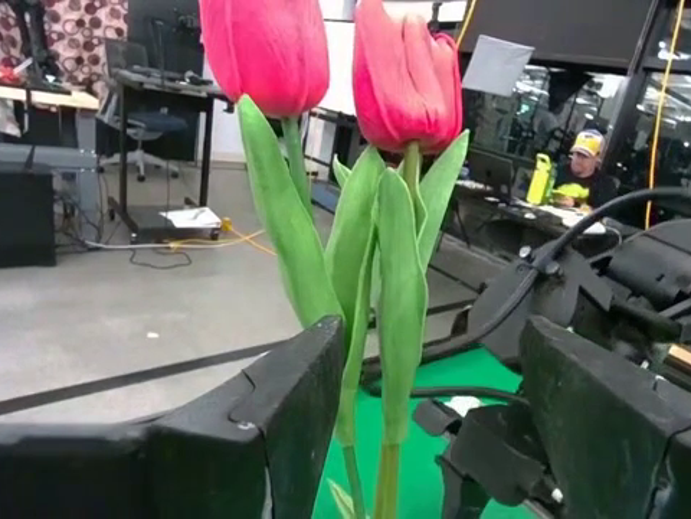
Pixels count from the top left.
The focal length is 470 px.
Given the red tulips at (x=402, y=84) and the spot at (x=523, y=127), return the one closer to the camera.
The red tulips at (x=402, y=84)

